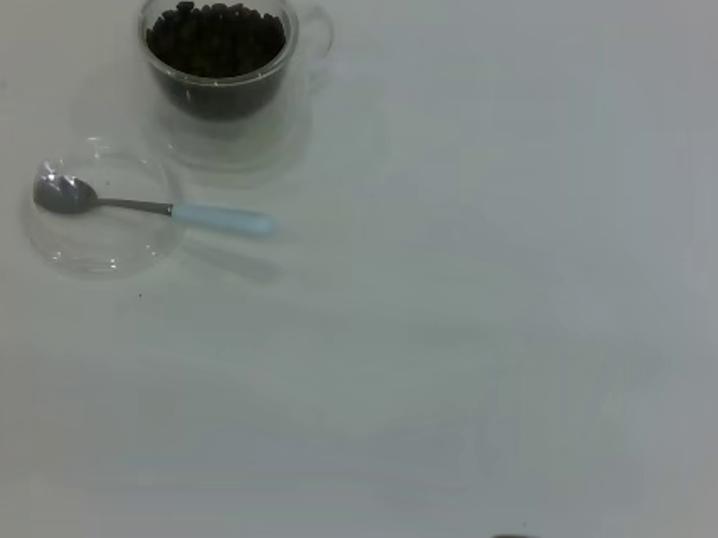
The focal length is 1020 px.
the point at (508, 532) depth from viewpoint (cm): 47.8
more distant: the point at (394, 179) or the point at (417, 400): point at (394, 179)
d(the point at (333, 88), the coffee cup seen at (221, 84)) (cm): 11.6
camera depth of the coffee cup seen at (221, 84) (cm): 53.7
